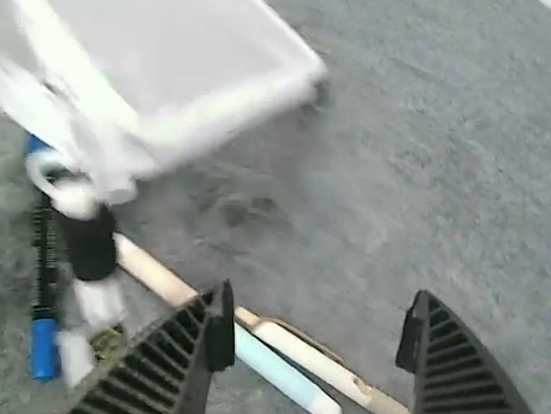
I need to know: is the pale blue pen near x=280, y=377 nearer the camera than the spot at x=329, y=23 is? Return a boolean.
true
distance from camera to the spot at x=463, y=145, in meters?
Estimated at 0.346 m.
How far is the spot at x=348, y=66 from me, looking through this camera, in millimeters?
About 367 mm from the camera.
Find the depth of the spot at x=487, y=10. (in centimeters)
Approximately 42.4 cm.
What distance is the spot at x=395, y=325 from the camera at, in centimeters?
About 28.2 cm.
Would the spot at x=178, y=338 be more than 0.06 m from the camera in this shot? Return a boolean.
true
